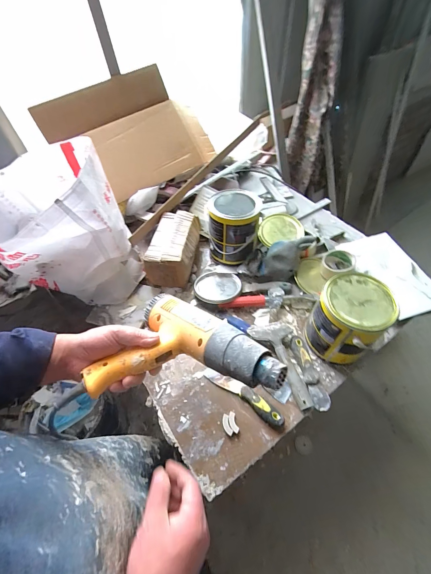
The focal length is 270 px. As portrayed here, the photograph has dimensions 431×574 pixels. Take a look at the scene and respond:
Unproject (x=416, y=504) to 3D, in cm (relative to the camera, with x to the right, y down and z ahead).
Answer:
(74.5, 80.8, 100.9)

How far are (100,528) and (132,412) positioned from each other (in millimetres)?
1074

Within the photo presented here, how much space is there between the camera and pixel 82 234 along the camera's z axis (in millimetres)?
602

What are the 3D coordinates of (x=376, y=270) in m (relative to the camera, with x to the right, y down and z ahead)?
(0.444, -0.046, 0.748)

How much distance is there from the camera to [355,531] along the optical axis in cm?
99.3

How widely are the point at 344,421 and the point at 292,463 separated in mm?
287

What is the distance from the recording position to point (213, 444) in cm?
55.4

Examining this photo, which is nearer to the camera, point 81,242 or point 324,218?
point 81,242

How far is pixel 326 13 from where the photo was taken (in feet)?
2.882

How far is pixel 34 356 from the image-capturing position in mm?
354

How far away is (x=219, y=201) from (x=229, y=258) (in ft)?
0.535

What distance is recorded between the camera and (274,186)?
1.014 meters

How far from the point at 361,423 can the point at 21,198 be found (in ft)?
4.799

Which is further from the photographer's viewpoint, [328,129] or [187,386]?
[328,129]

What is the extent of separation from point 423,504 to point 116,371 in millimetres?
1298

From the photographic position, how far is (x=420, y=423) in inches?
48.45

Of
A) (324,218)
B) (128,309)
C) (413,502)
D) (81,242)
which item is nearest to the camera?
(81,242)

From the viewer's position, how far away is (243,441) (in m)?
0.551

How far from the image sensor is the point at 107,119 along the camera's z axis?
0.836 meters

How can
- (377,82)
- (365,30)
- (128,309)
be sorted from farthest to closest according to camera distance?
(377,82) > (365,30) > (128,309)

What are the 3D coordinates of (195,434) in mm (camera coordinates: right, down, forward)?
(-41, 308, 566)

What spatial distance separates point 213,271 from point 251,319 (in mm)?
186

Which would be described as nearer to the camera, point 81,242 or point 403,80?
point 81,242
